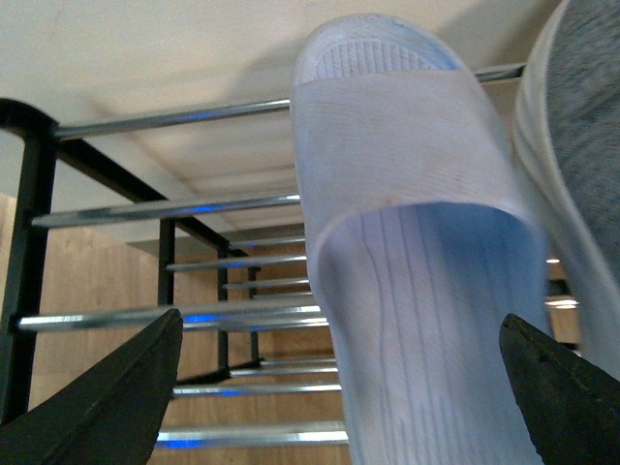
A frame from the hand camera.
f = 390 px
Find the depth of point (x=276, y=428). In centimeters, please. 17.7
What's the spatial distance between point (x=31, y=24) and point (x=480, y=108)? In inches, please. 8.9
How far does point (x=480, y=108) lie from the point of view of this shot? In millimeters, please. 150
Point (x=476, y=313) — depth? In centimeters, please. 16.1
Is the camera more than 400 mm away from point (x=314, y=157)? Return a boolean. False
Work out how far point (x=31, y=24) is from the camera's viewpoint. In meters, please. 0.201
